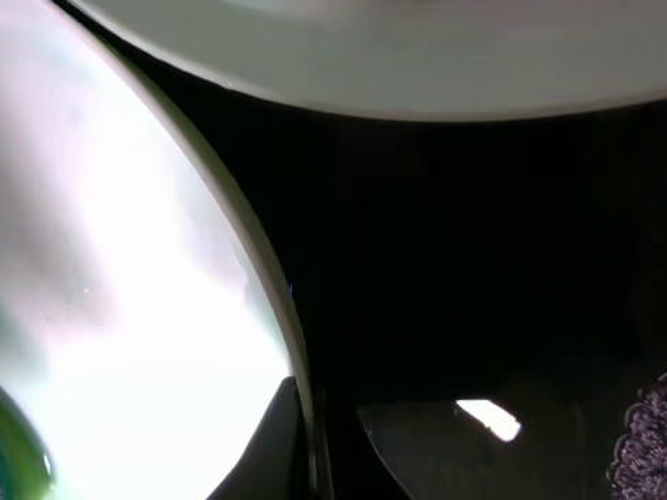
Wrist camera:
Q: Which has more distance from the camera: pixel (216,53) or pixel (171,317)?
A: pixel (171,317)
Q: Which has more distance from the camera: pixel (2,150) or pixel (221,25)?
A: pixel (2,150)
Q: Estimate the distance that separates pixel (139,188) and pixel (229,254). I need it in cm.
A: 2.6
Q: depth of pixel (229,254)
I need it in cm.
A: 9.8
